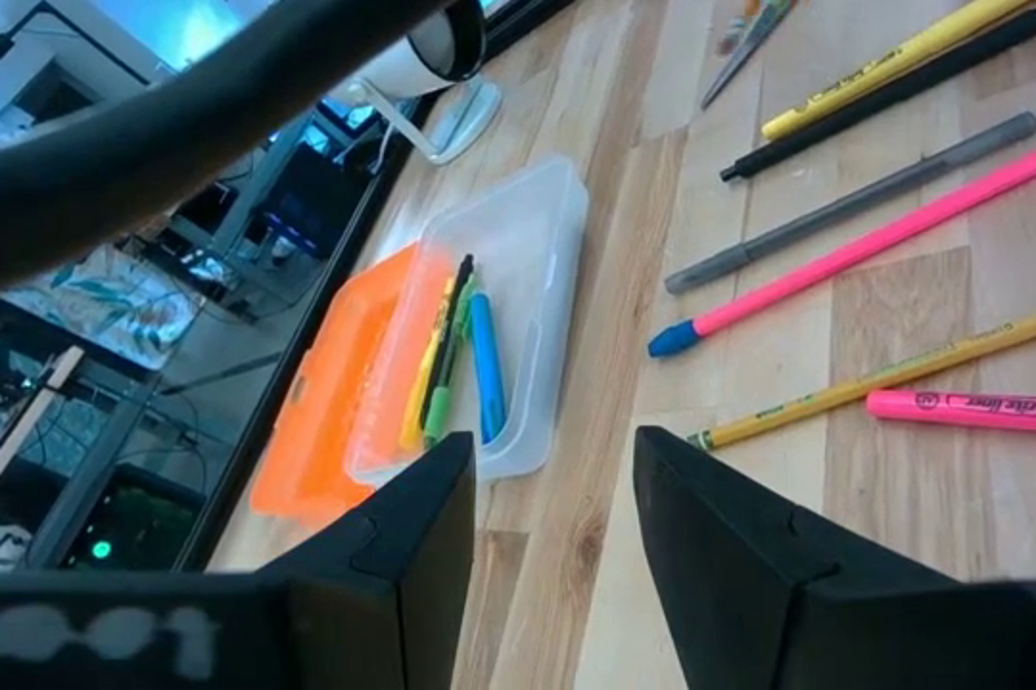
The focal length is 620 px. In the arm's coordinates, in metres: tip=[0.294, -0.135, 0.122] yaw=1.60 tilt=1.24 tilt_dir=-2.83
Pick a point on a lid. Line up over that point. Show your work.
Lid: pixel (336, 391)
Going straight down, the gripper lands at: (830, 665)
Offset right in the image ~ -0.298 m
Offset up in the image ~ 0.275 m
Image right, in the arm's axes = (cos(yaw), sin(yaw)) = (cos(1.60), sin(1.60)) = (-0.029, 1.000)
Image up, in the arm's axes = (-sin(yaw), cos(yaw)) = (-1.000, -0.029)
Move = offset right * image right + offset up * image up = -0.298 * (-0.029, 1.000) + 0.275 * (-1.000, -0.029) = (-0.266, -0.306) m
Target = tip + move = (0.294, -0.135) + (-0.266, -0.306) = (0.028, -0.441) m
Distance to move = sqrt((-0.266)**2 + (-0.306)**2) = 0.405 m
Lined up before moving (within 0.02 m)? 0.405 >= 0.02, so no
